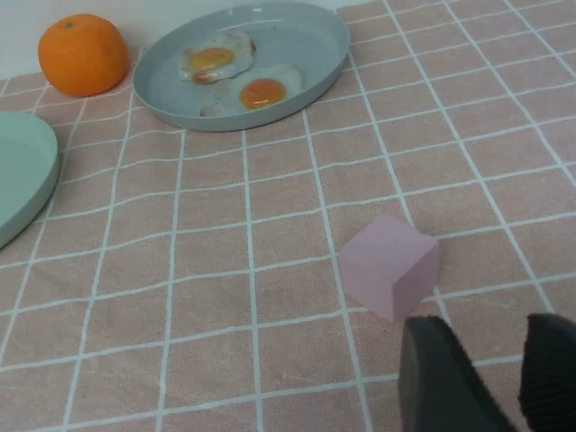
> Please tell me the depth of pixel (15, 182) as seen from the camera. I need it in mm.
406 mm.
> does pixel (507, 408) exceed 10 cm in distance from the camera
Yes.
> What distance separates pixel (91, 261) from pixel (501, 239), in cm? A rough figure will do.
24 cm.
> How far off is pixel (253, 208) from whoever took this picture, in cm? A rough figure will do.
35 cm.
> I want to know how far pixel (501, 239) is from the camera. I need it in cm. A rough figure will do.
30 cm.
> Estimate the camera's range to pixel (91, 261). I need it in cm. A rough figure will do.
34 cm.
